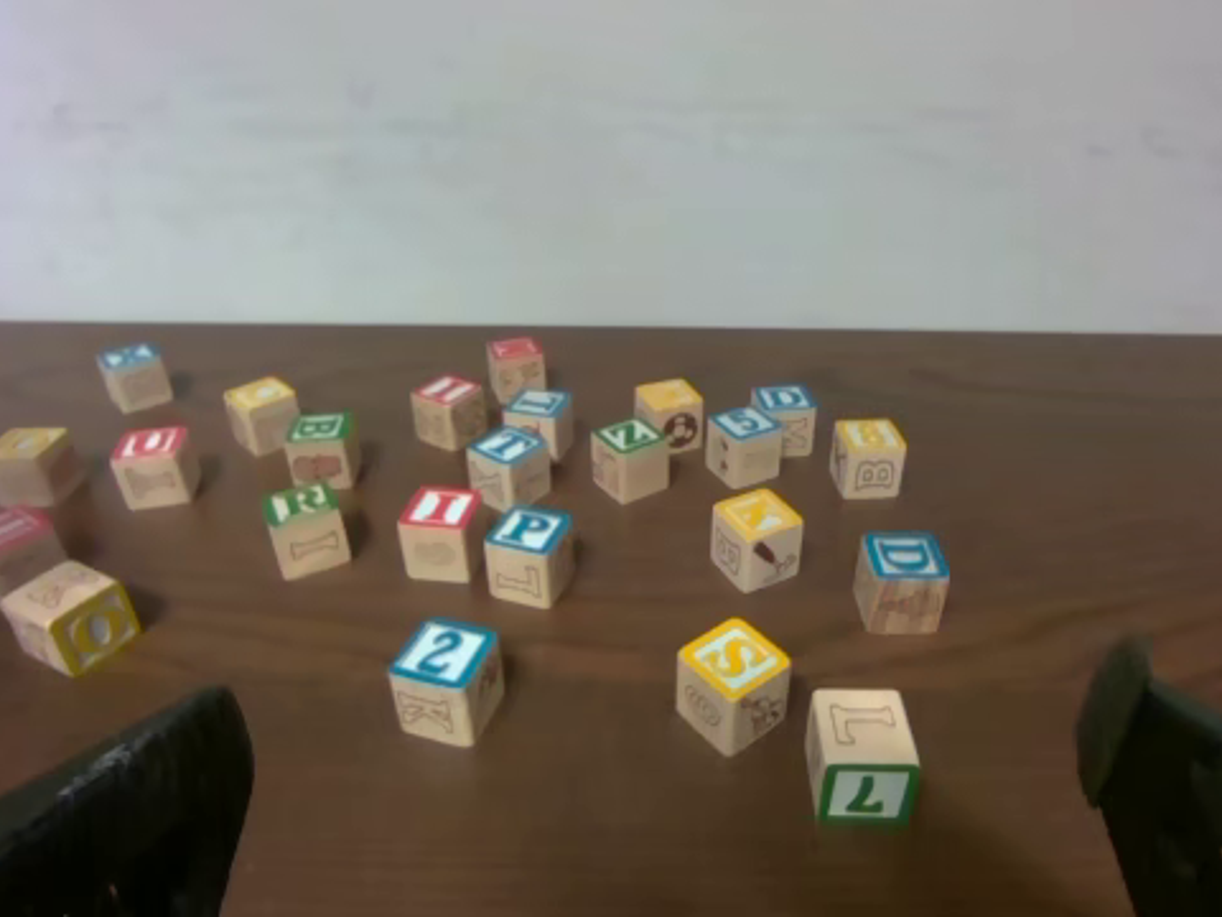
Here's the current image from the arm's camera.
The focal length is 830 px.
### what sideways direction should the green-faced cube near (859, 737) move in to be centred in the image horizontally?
left

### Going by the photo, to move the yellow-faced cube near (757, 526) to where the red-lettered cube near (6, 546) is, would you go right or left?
left

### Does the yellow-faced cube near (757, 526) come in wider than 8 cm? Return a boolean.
false

